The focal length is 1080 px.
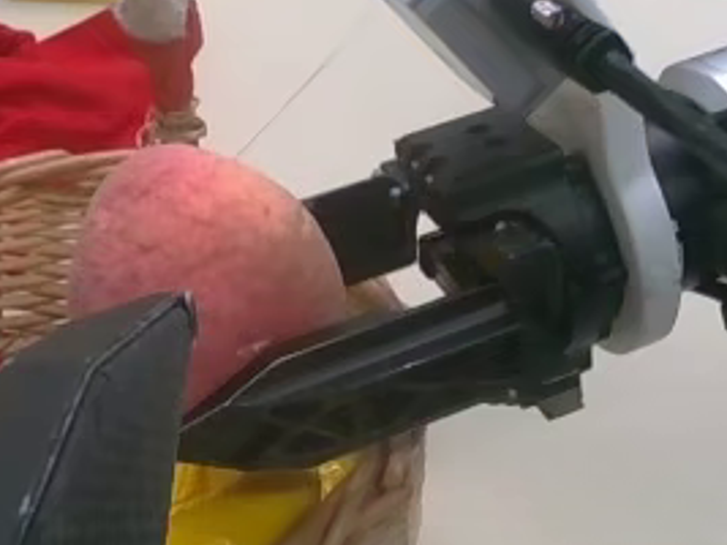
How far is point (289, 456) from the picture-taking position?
0.682 ft

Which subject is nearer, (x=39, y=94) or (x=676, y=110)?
(x=676, y=110)

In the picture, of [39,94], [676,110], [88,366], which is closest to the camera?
[88,366]

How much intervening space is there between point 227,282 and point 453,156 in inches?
2.35

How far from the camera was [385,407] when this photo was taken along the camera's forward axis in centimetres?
20.4

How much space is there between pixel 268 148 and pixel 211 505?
1.053ft

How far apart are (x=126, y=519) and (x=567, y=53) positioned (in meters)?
0.14

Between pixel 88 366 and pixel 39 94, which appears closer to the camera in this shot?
pixel 88 366

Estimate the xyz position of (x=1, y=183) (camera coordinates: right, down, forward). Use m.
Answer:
(-0.115, -0.028, 0.344)

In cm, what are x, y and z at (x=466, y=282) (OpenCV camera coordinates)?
(2.2, 0.2, 22.9)

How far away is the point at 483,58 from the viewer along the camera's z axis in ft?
0.70

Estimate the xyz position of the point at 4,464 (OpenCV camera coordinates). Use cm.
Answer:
(-2.2, 1.2, 6.8)

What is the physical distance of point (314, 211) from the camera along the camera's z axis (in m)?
0.24

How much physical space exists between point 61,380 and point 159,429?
0.02 metres

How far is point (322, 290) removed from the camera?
0.739ft

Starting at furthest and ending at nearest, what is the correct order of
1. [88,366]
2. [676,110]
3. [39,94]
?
[39,94] > [676,110] > [88,366]

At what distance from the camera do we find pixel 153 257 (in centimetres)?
21.5

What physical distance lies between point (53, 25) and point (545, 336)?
1.722 ft

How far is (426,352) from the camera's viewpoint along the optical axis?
7.94 inches

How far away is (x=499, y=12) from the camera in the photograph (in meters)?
0.20

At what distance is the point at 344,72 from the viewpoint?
60.7cm

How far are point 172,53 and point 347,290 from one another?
0.11 m
